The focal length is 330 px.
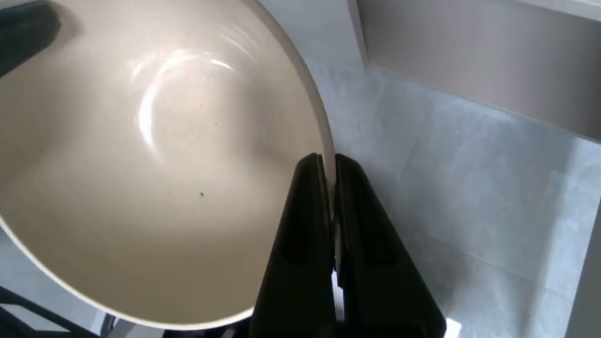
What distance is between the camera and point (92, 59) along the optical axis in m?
0.161

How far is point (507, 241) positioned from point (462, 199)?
106 mm

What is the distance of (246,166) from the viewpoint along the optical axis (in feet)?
0.598

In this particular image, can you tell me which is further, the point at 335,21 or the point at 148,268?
the point at 335,21

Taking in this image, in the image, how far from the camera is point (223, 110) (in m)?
0.178

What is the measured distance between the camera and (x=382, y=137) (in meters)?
0.660

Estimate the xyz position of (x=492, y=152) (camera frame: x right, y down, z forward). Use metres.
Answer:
(0.352, -0.030, 0.604)

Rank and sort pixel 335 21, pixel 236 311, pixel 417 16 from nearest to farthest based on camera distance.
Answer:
1. pixel 236 311
2. pixel 335 21
3. pixel 417 16

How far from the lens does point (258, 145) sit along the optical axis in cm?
17.6

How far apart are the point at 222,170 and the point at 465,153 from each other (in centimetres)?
55.6

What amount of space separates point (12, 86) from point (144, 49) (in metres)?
0.059

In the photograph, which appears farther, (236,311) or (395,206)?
(395,206)

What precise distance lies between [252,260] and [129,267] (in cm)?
6.2

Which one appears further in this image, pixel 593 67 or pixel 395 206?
pixel 395 206

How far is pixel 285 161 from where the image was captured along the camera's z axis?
0.544 ft

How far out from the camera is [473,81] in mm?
494

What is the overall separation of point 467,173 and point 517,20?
0.262 metres

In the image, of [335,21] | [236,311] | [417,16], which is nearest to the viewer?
[236,311]

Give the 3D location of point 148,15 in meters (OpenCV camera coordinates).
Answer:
(-0.068, -0.069, 0.150)

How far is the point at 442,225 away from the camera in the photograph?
627 mm

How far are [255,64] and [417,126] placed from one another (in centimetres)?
54.7

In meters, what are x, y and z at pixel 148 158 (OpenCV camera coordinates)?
(-0.086, -0.006, 0.189)

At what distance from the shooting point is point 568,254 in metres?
0.572
